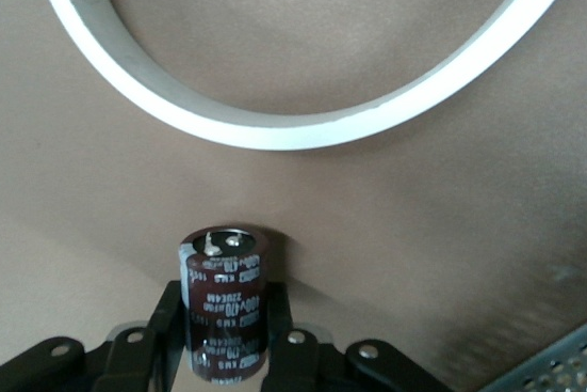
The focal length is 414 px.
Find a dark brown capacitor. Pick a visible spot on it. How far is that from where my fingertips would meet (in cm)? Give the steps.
Where the fingertips would meet: at (226, 320), depth: about 16.4 cm
Dark brown capacitor: at (222, 272), depth: about 13.0 cm
Ahead = object depth - fingertip depth = 13.0 - 16.4 = -3.4 cm
Right of the fingertips: about 0.1 cm
Down from the fingertips: about -2.8 cm
Total distance = sqrt(ahead^2 + right^2 + down^2) = sqrt((-3.4)^2 + 0.1^2 + (-2.8)^2) = 4.4 cm
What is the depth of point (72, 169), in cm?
17.8
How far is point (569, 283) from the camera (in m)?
0.132
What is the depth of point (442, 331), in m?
0.148
